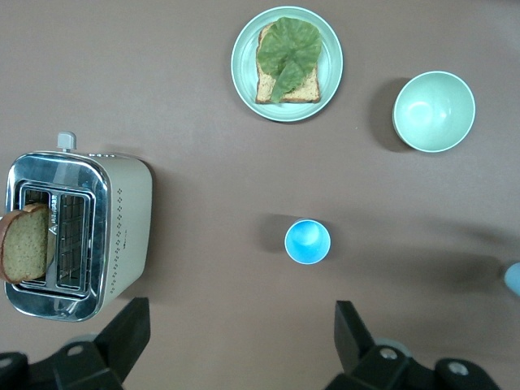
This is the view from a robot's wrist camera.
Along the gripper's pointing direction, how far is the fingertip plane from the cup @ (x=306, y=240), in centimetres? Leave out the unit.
43.3

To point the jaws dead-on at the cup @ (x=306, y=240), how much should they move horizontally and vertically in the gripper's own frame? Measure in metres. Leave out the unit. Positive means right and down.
[+0.094, +0.057]

